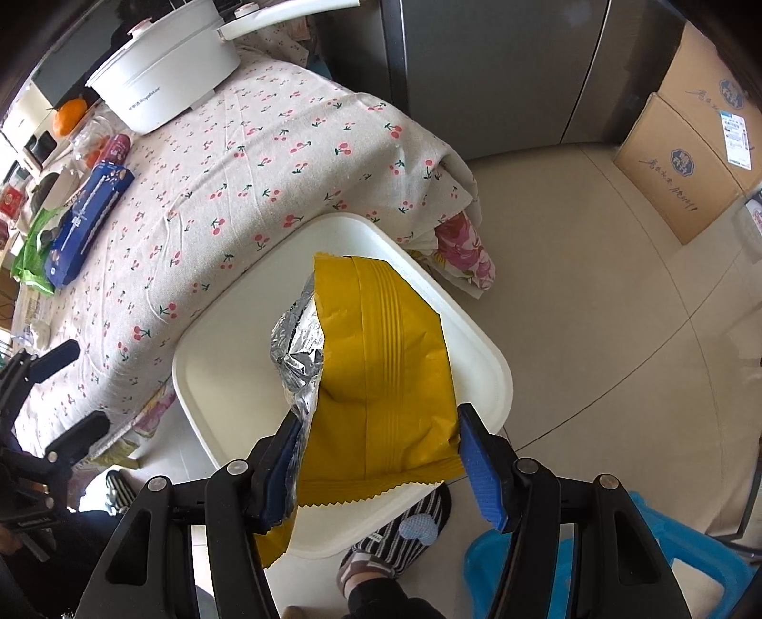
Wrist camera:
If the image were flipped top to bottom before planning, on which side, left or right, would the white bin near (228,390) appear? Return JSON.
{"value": "left"}
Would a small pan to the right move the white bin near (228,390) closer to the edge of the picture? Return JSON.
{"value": "yes"}
